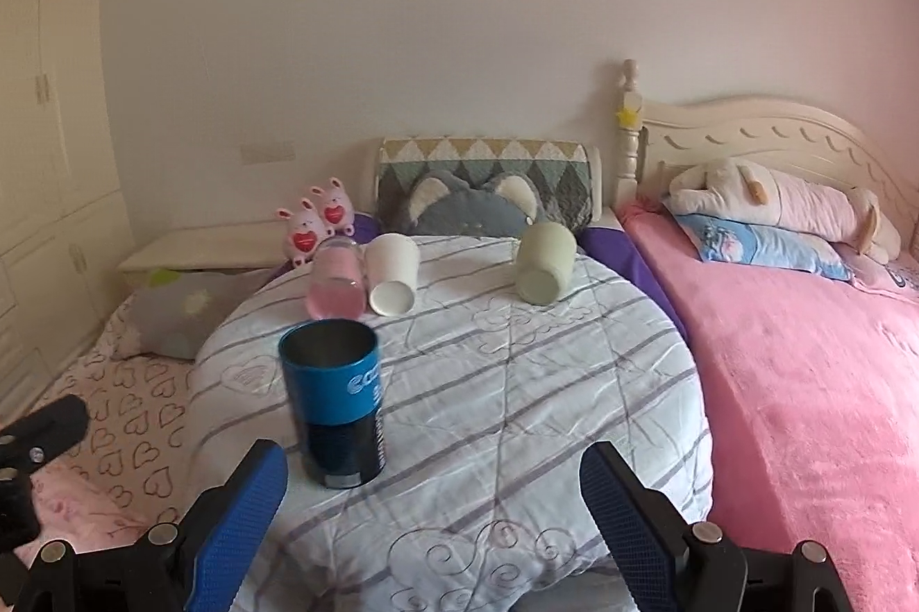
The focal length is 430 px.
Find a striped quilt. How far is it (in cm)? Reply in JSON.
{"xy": [472, 551], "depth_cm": 25.7}
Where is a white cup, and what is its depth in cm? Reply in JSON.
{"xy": [391, 255], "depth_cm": 50.8}
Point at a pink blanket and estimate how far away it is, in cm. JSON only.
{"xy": [788, 354], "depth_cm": 61.7}
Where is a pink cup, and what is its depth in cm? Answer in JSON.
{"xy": [336, 292], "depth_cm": 46.8}
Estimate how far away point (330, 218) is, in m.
1.135
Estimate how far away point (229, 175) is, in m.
1.576
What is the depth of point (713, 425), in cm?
59.3
